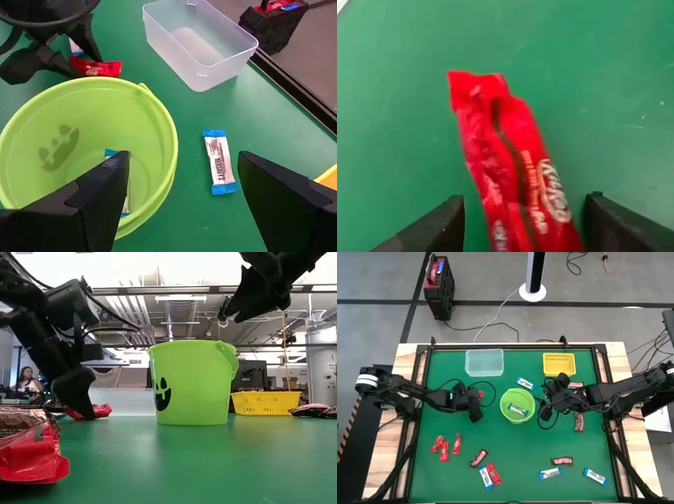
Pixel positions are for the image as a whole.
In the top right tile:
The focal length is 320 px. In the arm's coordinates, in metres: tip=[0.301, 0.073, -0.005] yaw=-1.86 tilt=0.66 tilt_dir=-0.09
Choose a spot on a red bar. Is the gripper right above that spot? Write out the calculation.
Red bar: pixel (518, 218)
Spot straight below the gripper: (527, 208)
Gap right in the image ≈ -0.002 m
Gap up in the image ≈ -0.005 m
Image right, in the arm's axes = (cos(yaw), sin(yaw)) = (cos(-1.86), sin(-1.86)) = (-0.285, -0.958)
Image up, in the arm's axes = (-sin(yaw), cos(yaw)) = (0.958, -0.285)
Move = gap right × image right + gap up × image up = -0.002 × (-0.285, -0.958) + (-0.005) × (0.958, -0.285) = (-0.004, 0.003) m
Goal = tip + move = (0.301, 0.073) + (-0.004, 0.003) = (0.297, 0.076) m
Distance to move = √((-0.004)² + 0.003²) = 0.005 m
Lined up (within 0.02 m)? 0.005 < 0.02, so yes
